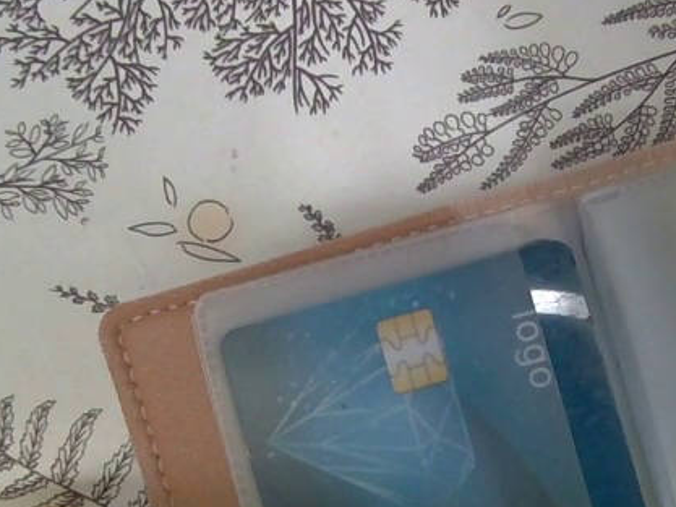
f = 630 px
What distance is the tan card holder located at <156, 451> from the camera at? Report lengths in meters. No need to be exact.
0.10
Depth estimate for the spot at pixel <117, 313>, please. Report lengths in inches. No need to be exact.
4
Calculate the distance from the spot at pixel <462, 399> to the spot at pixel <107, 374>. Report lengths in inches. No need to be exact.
2
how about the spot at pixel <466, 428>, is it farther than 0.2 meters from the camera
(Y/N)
N.
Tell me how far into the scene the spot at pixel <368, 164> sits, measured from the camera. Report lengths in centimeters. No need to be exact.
11
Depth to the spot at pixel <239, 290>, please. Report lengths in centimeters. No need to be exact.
10
